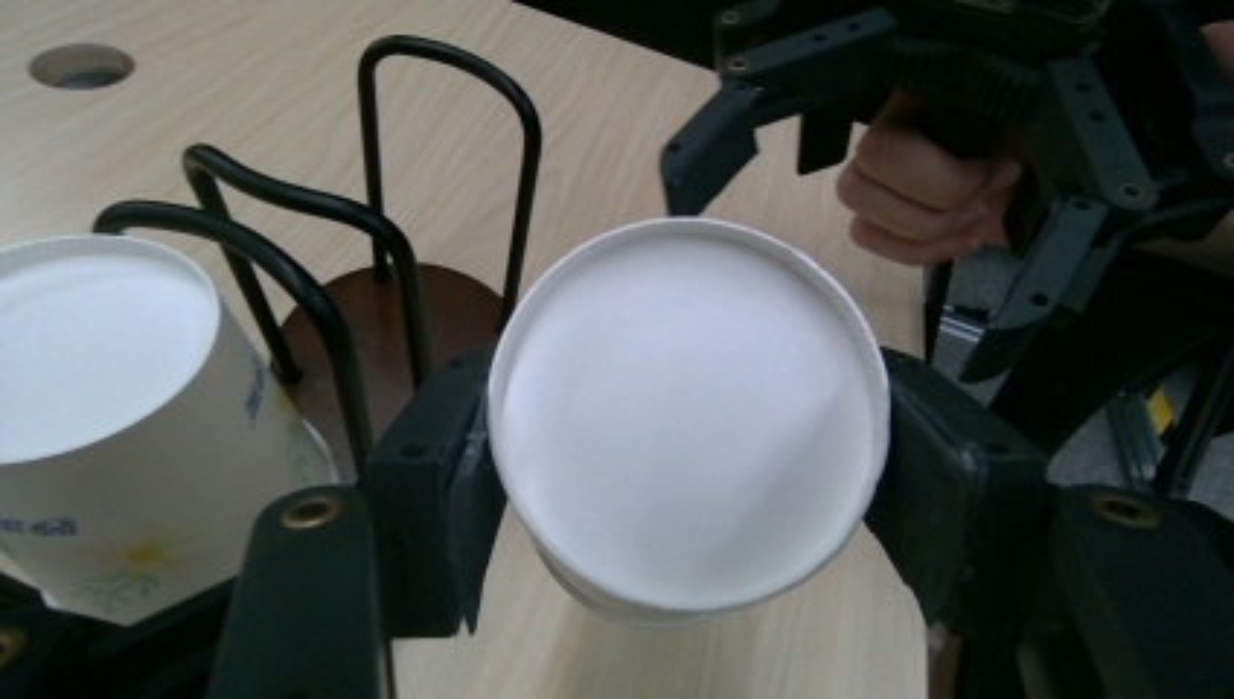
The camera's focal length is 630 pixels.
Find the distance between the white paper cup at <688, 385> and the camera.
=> 3.3 in
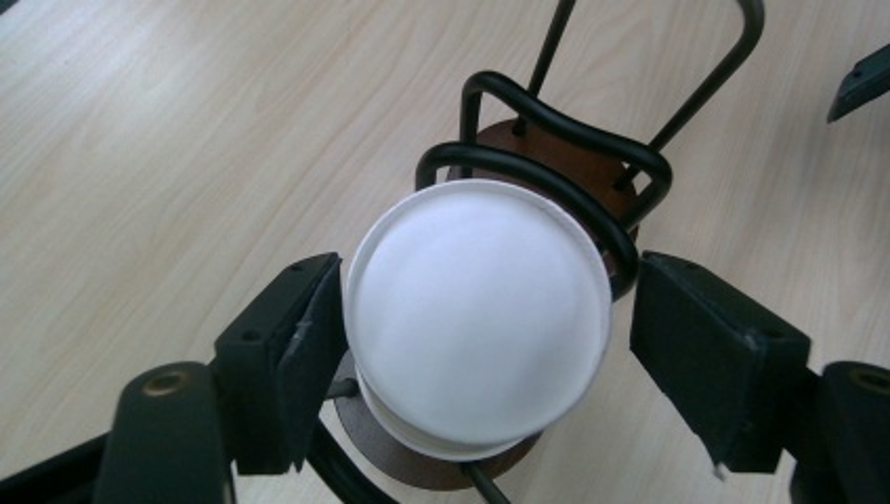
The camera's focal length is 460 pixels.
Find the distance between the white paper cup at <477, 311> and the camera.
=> 3.2 in
